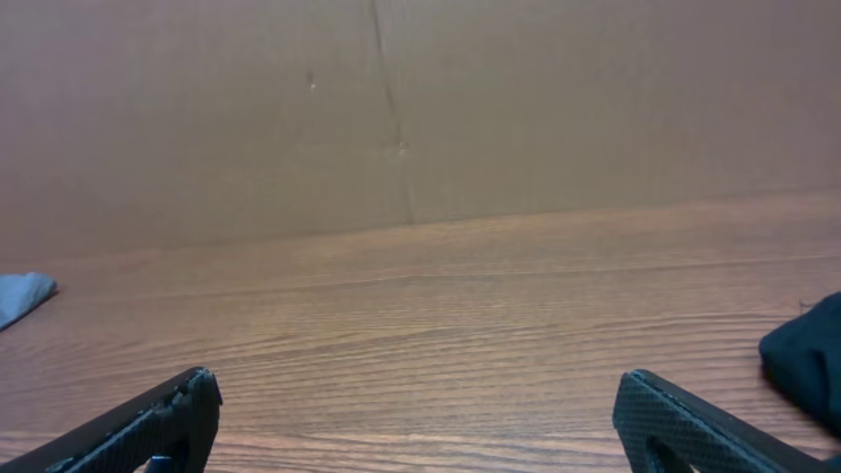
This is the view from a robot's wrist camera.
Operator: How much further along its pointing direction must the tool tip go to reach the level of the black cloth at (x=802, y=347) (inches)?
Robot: about 5.8 inches
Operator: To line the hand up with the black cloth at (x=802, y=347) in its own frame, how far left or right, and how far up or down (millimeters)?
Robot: right: 246 millimeters, down: 107 millimeters
